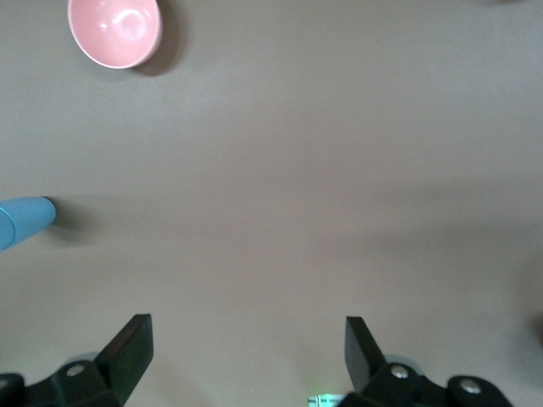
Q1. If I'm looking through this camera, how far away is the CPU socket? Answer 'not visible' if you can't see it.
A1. not visible

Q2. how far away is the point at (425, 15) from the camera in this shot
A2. 480 mm

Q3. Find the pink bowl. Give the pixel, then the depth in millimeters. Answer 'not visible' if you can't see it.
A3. (114, 29), 507 mm

